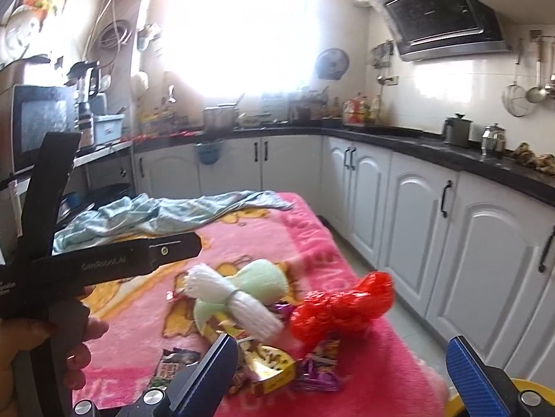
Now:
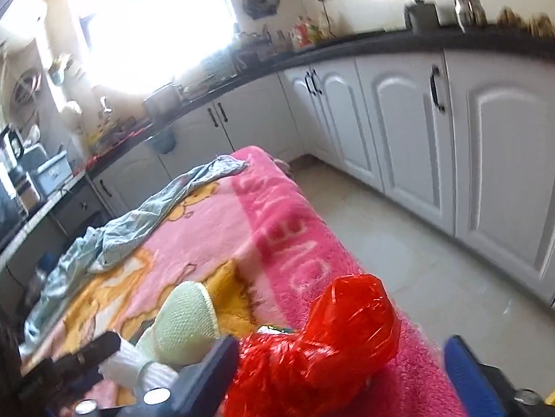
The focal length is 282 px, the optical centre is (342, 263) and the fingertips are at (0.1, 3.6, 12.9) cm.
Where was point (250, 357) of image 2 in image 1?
[321, 294]
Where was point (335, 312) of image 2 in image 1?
[372, 281]
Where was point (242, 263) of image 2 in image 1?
[293, 266]
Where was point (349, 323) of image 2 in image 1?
[376, 288]
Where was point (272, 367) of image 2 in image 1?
[334, 299]
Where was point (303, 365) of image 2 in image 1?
[351, 299]
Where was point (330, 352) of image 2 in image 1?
[367, 294]
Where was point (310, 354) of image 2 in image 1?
[356, 294]
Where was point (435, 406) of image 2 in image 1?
[399, 356]
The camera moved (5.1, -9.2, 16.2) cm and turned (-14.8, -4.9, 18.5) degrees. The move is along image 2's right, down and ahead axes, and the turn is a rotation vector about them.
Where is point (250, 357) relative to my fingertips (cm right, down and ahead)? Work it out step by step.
In image 1: (321, 294)
Lens distortion: small
Corrected for the turn = (321, 294) rotated by (14.8, 4.9, -18.5) degrees = (344, 223)
Parallax in y = 223 - 357 = -134 px
Pixels from centre = 223 - 263 = -40 px
Depth = (focal length * move down - pixels from centre * move ahead) / parallax = (282 * (-9.2) - (-40) * 16.2) / (-134) = (-2594.4 - (-648)) / (-134) = -1946.4 / (-134) = 14.5 cm
Right of the camera ≈ -5.1 cm
Down from the camera ≈ 5.2 cm
Offset = (right, down, depth) - fingertips = (-5.1, 5.2, 14.5) - (0.1, 3.6, 12.9) = (-5.2, 1.6, 1.6) cm
Between the fingers? no
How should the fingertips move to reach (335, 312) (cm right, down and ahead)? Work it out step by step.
In image 1: (372, 281)
Lens distortion: small
Corrected for the turn = (372, 281) rotated by (14.8, 4.9, -18.5) degrees = (390, 193)
Parallax in y = 193 - 312 = -119 px
Pixels from centre = 193 - 263 = -70 px
Depth = (focal length * move down - pixels from centre * move ahead) / parallax = (282 * (-9.2) - (-70) * 16.2) / (-119) = (-2594.4 - (-1134)) / (-119) = -1460.4 / (-119) = 12.3 cm
Right of the camera = (x - centre x) * depth / focal length = (335 - 342) * 12.3 / 282 = -0.3 cm
Down from the camera = (y - centre y) * depth / focal length = (312 - 263) * 12.3 / 282 = 2.1 cm
Offset = (right, down, depth) - fingertips = (-0.3, 2.1, 12.3) - (0.1, 3.6, 12.9) = (-0.4, -1.5, -0.6) cm
Between the fingers? maybe
